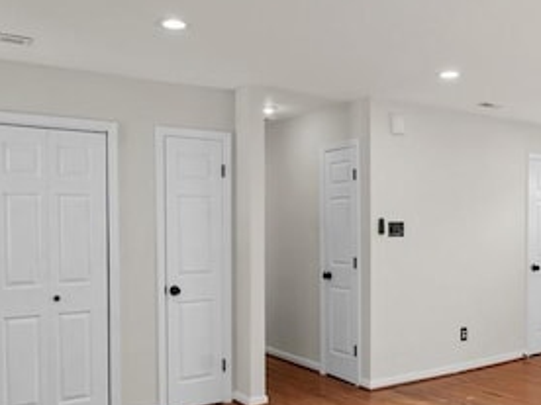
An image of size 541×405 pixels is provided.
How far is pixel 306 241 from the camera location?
6.05 m

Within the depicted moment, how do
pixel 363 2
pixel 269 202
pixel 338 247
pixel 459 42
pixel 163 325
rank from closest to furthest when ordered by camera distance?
pixel 363 2 < pixel 459 42 < pixel 163 325 < pixel 338 247 < pixel 269 202

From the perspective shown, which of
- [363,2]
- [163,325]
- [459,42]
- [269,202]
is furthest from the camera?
[269,202]

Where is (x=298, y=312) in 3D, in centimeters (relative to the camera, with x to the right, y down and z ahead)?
(32, 115, 617)

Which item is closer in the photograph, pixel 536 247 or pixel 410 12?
pixel 410 12

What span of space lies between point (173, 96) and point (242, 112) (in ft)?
1.78

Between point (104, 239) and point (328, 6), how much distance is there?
94.1 inches

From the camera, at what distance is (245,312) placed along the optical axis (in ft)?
15.8

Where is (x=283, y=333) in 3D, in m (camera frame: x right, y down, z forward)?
(0.16, 1.44, 6.44)

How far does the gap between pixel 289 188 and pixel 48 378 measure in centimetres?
304

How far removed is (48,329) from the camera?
169 inches

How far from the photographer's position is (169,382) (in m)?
4.69

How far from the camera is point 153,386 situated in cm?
463

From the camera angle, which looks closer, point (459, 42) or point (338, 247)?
point (459, 42)

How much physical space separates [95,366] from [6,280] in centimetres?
86

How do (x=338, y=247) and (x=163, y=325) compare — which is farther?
(x=338, y=247)

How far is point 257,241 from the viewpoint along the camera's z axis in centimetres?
484

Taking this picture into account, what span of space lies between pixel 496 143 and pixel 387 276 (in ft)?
6.65

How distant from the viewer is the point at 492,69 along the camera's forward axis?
168 inches

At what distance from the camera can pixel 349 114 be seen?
18.0ft

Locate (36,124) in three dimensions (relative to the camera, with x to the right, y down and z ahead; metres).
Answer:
(-1.57, -0.52, 4.32)

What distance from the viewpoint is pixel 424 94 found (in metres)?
5.15

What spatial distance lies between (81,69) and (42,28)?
864 mm
